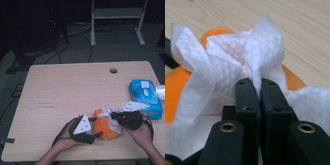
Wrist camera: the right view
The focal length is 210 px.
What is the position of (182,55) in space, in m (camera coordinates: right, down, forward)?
(-0.037, -0.015, 0.113)

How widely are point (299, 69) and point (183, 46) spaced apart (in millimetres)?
169

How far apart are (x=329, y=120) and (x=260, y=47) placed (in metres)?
0.06

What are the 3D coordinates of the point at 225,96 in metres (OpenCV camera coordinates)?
(-0.012, 0.008, 0.113)

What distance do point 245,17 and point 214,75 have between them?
237mm

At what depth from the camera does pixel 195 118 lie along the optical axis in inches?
4.05

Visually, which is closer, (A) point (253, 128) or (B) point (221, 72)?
(A) point (253, 128)

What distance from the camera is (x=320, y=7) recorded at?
1.121 feet

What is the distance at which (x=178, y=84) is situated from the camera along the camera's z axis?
4.64 inches

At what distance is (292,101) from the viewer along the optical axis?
10.5cm

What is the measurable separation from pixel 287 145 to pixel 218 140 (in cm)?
2.6

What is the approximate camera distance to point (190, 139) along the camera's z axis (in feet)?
0.31

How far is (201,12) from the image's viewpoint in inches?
13.01

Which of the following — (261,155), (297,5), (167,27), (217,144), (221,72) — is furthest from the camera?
(297,5)

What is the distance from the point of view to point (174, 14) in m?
0.33

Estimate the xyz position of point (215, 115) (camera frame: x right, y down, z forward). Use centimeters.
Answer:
(-1.8, 1.8, 11.1)

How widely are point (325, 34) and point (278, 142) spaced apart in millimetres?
259

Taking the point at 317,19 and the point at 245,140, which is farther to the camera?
the point at 317,19

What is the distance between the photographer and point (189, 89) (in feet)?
0.34

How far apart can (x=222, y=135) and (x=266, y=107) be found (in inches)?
0.85

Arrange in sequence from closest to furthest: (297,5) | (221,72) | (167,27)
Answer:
(221,72), (167,27), (297,5)

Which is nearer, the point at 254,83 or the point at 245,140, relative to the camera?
the point at 245,140

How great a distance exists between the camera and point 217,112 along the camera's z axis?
0.371 feet
